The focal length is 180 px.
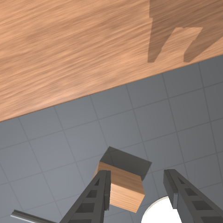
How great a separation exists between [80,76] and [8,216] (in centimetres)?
21.3

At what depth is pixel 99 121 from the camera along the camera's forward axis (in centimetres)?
22.1

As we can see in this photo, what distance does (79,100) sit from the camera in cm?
21.6

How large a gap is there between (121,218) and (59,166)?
0.377 ft

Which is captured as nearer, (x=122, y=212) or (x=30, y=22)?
(x=30, y=22)

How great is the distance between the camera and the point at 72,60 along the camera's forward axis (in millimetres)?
209

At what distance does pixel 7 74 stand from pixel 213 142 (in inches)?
10.56

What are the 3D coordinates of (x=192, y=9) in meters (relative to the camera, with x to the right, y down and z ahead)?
(0.092, -0.116, 0.194)

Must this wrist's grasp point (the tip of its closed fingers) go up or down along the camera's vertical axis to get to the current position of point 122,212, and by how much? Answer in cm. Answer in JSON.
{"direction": "down", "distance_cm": 10.3}

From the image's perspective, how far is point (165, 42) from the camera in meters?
0.202

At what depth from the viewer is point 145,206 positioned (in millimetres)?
243

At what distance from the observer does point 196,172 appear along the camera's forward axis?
23.2 cm

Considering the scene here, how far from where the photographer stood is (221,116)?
215mm

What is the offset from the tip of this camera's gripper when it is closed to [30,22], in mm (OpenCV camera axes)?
(-104, -137, 99)

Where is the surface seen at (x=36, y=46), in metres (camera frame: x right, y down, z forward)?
(-0.085, -0.074, 0.207)

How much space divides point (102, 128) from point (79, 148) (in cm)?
4.0

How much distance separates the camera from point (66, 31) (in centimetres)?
20.3

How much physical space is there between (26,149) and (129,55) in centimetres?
17.3

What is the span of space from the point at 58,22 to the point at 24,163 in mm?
176

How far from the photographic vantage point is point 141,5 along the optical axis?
19.5 cm

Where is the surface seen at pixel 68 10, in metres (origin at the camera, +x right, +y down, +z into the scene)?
(-0.047, -0.112, 0.199)
